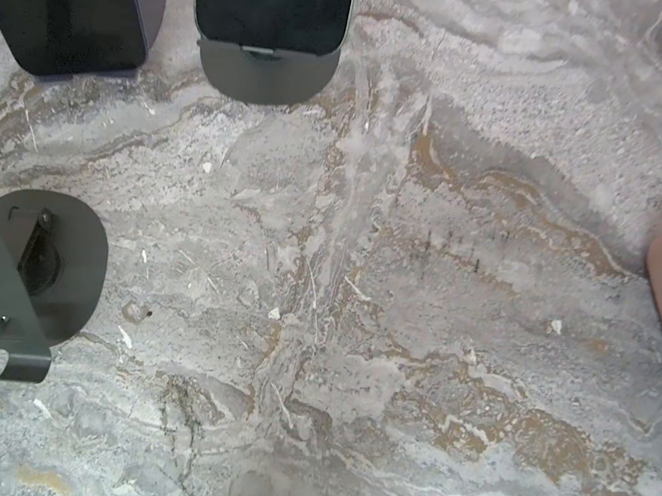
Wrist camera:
Is the surface at (658,232) more remote from the camera than the surface at (410,467)?
(a) Yes (b) No
a
Depth to the surface at (503,196), please.
(a) 2.3 inches (b) 10.7 inches (c) 6.4 inches (d) 3.8 inches
b
Is the surface at (180,393) nearer to the point the photo was taken from than the surface at (336,212)?
(a) No (b) Yes
b
depth of the surface at (624,370)
(a) 21.1 inches (b) 10.2 inches
b
I want to know how far the surface at (445,487) is from the camera.
(a) 16.2 inches (b) 9.1 inches
b
Judging from the image, how far is the surface at (658,232) from the surface at (410,467)?
(a) 3.6 inches (b) 1.9 inches (c) 6.9 inches (d) 1.0 inches
c
